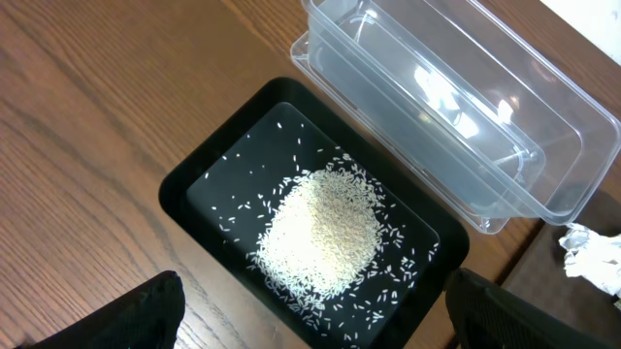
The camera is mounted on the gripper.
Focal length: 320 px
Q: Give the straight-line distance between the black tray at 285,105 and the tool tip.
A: The fingertips are 29.6 cm from the black tray at 285,105.
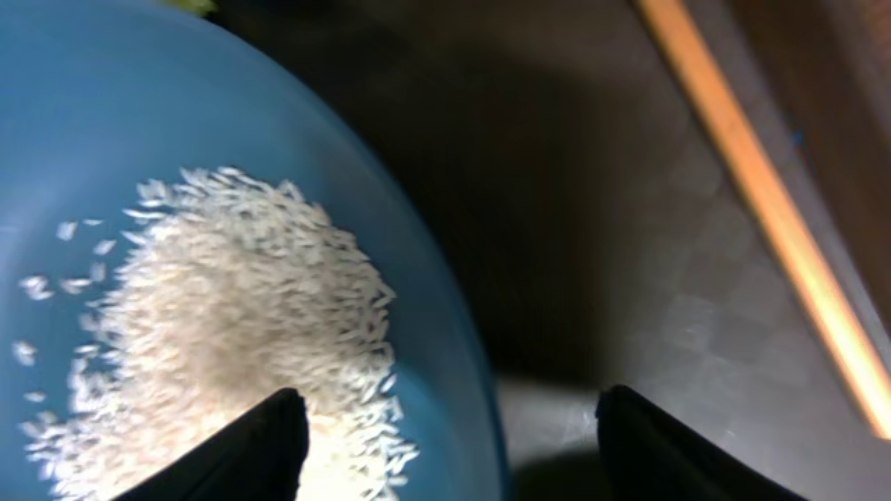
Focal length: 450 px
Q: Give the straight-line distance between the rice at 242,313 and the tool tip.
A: The fingertips are 7.1 cm from the rice at 242,313.
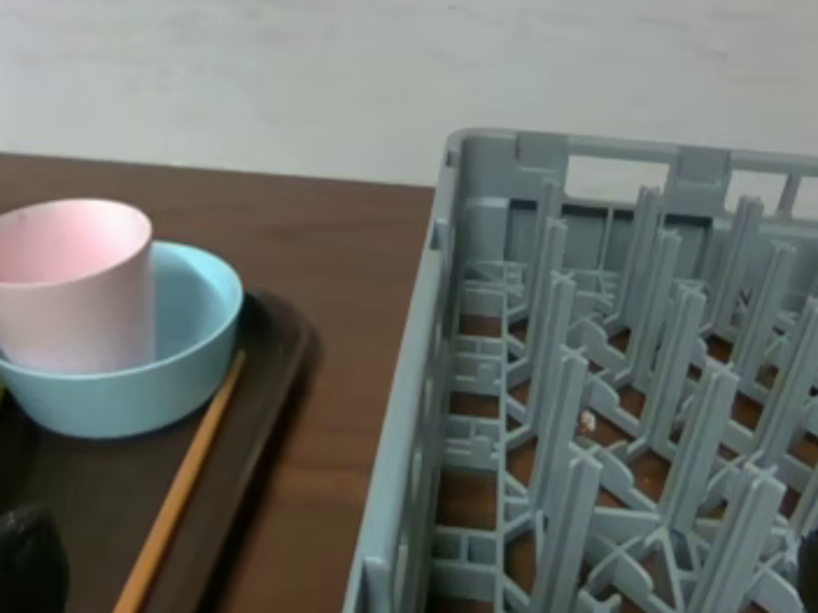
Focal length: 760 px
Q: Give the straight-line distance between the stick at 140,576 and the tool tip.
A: The fingertips are 22.2 cm from the stick at 140,576.
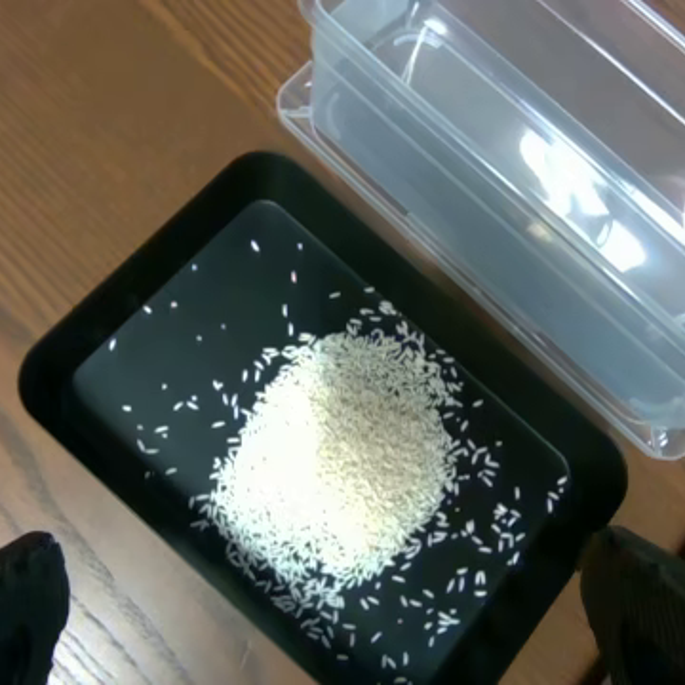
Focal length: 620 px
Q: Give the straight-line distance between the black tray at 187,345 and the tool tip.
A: The fingertips are 26.1 cm from the black tray at 187,345.
